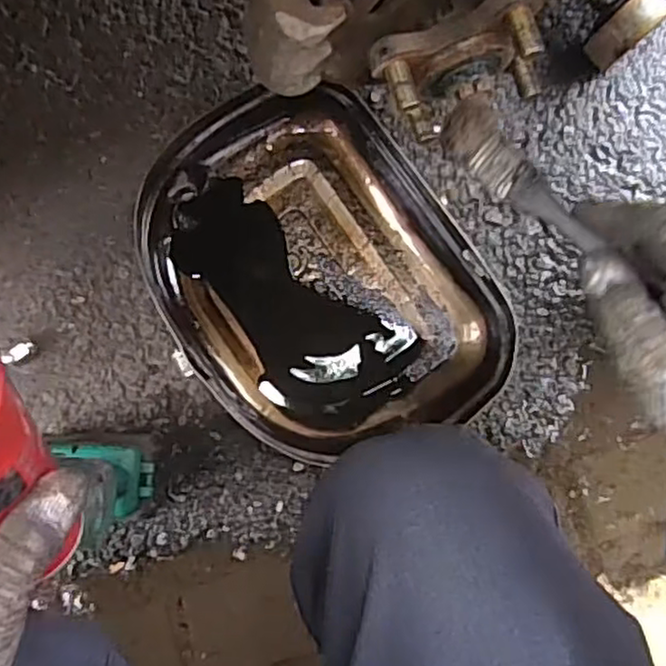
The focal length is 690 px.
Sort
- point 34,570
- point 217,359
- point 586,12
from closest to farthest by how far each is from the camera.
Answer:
point 34,570, point 217,359, point 586,12

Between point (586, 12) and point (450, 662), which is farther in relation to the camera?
point (586, 12)

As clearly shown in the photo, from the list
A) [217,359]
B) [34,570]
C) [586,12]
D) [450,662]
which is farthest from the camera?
[586,12]

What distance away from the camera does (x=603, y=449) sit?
0.706m

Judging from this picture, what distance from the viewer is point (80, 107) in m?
0.686

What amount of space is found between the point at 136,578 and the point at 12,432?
0.439 m

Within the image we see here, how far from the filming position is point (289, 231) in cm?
69.3

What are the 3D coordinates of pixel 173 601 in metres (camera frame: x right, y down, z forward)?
(-0.152, 0.255, 0.655)

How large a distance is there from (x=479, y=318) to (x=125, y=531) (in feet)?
1.288

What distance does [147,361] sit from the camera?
66.7 centimetres

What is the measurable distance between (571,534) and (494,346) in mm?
219

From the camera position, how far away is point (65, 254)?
671 millimetres

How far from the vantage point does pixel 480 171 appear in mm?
377

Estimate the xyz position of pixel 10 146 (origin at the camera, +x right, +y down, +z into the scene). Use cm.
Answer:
(-31.7, -18.3, 67.8)

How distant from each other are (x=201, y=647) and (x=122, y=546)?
0.404 feet

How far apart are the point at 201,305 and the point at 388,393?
0.200 metres

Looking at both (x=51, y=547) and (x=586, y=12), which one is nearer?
(x=51, y=547)

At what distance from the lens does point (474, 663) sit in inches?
14.01

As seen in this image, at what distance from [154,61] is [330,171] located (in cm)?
21.4

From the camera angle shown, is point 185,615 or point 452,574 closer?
point 452,574

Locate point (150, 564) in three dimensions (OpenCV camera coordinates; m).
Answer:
(-0.172, 0.218, 0.652)

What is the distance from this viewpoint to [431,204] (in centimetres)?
65.6

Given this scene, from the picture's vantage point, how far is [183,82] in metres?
0.706
